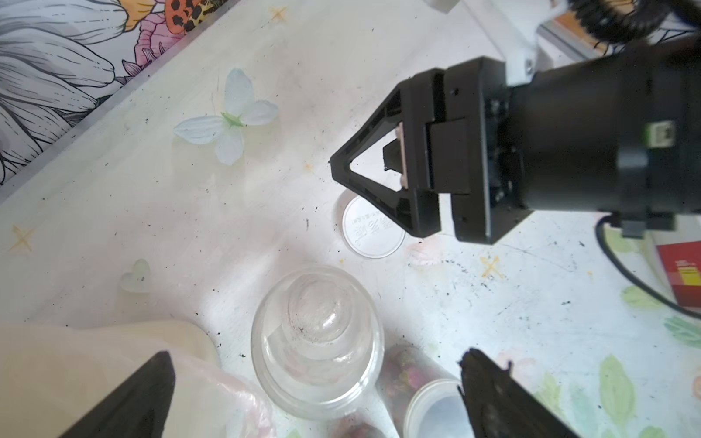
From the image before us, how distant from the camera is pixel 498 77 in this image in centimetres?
12.4

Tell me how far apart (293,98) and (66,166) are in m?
0.27

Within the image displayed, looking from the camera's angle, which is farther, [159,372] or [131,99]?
[131,99]

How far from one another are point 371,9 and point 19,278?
494 millimetres

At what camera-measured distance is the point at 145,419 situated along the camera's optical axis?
0.08 metres

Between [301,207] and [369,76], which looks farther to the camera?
[369,76]

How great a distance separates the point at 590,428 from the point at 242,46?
51.6cm

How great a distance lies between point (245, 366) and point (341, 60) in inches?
13.17

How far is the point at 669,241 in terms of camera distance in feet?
1.05

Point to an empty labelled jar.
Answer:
(317, 341)

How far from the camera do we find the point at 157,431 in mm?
84

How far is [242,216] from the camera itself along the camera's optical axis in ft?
1.01

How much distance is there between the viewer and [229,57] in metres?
0.34

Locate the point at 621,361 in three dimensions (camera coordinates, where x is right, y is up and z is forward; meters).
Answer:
(0.251, -0.124, 0.310)

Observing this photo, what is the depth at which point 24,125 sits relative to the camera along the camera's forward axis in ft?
0.93

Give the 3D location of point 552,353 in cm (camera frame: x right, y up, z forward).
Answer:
(18.9, -11.8, 30.6)

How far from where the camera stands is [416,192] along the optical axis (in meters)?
0.14

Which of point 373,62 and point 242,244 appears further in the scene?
point 373,62
